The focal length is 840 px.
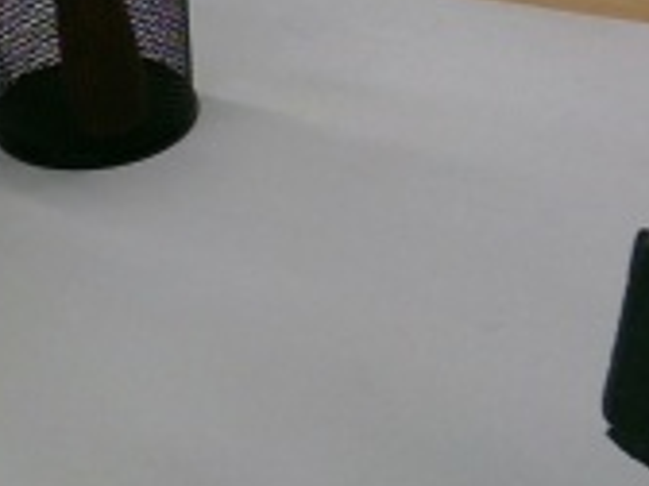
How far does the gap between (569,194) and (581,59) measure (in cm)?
10.4

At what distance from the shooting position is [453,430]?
0.214 m

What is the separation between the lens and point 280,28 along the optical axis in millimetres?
399

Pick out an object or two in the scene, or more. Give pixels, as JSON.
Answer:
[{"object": "black wire-mesh cylindrical cup", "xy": [83, 9]}]

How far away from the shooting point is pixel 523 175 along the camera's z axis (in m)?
0.304

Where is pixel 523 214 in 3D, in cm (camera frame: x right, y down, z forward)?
(6.1, -1.0, 28.6)

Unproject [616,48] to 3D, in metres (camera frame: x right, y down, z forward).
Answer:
(0.120, -0.083, 0.386)

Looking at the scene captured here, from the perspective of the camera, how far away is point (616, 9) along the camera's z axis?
47.4 centimetres

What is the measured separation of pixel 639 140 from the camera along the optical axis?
32.4 cm

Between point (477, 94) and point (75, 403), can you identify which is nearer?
point (75, 403)

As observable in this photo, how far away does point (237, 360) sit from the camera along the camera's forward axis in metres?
0.227

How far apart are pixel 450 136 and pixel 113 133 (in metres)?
0.124

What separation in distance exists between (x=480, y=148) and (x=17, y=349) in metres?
0.180

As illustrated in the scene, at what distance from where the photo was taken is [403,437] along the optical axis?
21.1cm

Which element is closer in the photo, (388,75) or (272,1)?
(388,75)

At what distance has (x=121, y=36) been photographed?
0.913 feet

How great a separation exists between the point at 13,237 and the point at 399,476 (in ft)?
0.471

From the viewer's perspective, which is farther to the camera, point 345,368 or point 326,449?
point 345,368
